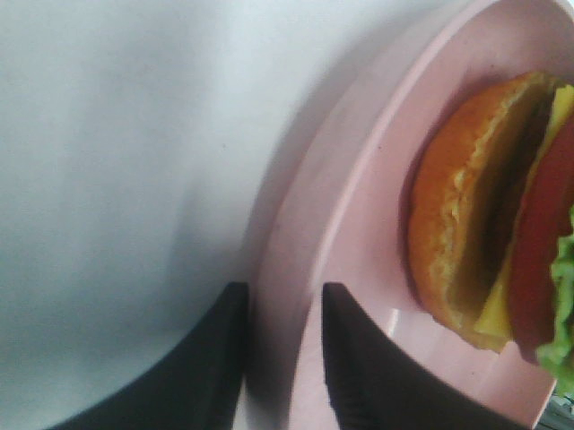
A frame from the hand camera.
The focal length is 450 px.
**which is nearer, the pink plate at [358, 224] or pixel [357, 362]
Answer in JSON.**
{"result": "pixel [357, 362]"}

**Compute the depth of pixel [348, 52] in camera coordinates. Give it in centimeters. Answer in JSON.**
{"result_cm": 13.9}

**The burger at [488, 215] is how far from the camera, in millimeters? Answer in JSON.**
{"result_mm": 145}

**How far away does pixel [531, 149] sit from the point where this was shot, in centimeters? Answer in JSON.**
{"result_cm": 14.3}

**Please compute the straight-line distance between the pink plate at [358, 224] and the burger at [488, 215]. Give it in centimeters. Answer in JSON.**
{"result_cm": 4.2}

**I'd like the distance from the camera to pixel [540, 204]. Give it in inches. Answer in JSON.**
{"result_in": 4.8}

